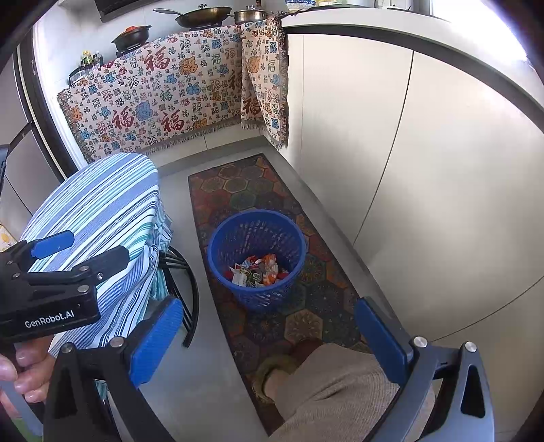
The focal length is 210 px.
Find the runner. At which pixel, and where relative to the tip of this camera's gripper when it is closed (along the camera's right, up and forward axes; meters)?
[238, 190], offset (-0.152, 0.257, 0.876)

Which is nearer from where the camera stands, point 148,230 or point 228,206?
point 148,230

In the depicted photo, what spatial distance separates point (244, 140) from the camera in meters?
1.128

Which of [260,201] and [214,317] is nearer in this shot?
[214,317]

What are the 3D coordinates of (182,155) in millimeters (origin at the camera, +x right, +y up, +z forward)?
(-488, 447, 1039)

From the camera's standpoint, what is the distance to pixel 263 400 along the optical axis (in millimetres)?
408

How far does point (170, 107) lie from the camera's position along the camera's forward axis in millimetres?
794

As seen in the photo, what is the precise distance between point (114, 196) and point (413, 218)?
0.657 metres

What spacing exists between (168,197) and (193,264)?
1.517ft

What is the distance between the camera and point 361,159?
1.602ft

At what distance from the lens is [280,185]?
40.07 inches

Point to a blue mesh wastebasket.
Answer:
(257, 259)

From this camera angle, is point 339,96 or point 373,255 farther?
point 373,255

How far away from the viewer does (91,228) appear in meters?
0.300

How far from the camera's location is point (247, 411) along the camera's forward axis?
45.8 cm

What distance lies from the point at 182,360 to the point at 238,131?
112.2 cm

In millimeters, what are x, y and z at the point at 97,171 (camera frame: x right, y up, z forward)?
(-499, 184, 432)

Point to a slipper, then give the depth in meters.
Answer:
[262, 374], 0.473 meters

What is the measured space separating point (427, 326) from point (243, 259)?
60.9 cm

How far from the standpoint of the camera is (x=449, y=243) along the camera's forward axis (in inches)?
11.99

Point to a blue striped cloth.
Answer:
(102, 217)
